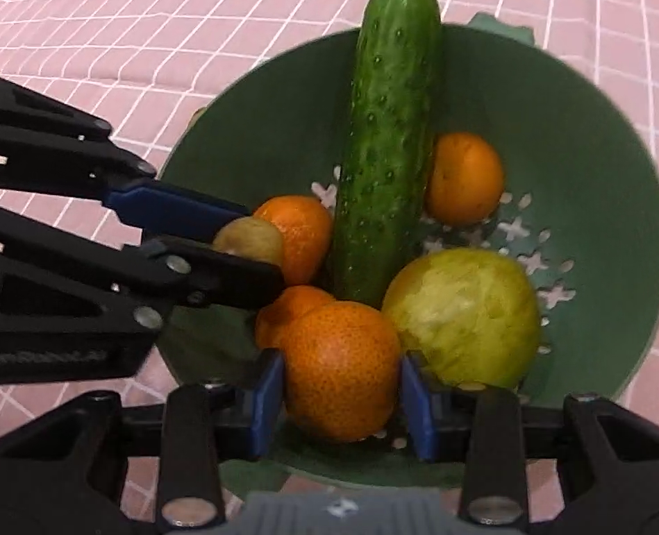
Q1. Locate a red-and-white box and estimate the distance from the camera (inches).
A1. no red-and-white box visible

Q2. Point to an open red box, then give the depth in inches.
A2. not in the image

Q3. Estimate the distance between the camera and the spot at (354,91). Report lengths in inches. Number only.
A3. 8.0

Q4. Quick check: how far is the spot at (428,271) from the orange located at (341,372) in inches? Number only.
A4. 2.4

